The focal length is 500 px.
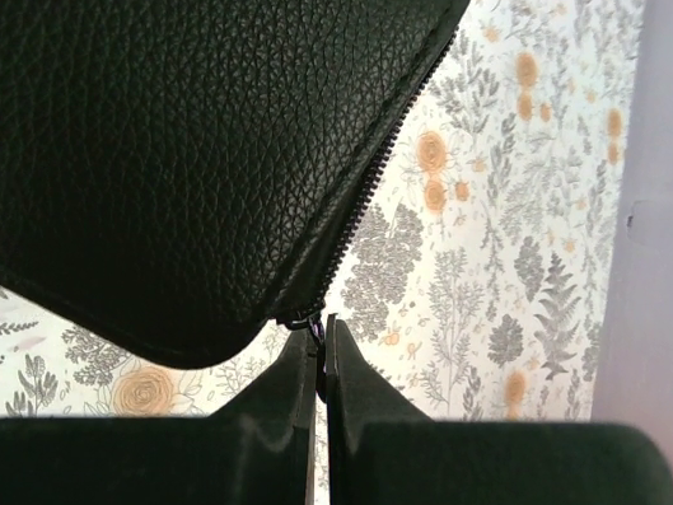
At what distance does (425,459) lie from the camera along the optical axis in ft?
0.10

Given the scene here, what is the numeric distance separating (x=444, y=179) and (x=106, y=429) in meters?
0.48

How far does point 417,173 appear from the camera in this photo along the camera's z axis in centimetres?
46.9

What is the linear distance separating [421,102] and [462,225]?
5.04 inches

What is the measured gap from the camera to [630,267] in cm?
67.9

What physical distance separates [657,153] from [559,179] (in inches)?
7.37

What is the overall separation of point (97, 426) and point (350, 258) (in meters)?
0.39

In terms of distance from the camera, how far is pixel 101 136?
0.09 metres

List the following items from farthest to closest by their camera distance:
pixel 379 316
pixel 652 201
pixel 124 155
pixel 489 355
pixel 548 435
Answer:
pixel 652 201 > pixel 489 355 > pixel 379 316 > pixel 124 155 > pixel 548 435

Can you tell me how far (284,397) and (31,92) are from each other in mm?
66

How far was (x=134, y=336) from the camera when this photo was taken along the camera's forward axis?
0.09 metres

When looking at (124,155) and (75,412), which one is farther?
(75,412)

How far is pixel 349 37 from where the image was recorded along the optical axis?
9.6cm

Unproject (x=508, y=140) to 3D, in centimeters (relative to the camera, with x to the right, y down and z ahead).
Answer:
(18.6, -12.1, 54.6)

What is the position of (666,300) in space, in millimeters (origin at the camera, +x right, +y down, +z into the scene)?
(420, 62, 637)

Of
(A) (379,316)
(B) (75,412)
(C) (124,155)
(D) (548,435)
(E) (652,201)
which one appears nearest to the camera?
(D) (548,435)

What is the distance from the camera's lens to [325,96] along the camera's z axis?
3.77 inches

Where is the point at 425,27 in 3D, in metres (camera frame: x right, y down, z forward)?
(0.018, -0.044, 0.099)

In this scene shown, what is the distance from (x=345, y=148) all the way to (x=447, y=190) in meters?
0.41

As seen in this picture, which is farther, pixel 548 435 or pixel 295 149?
pixel 295 149

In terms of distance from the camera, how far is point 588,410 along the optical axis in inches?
26.14

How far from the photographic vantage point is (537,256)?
0.58m

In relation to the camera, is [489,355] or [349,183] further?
[489,355]
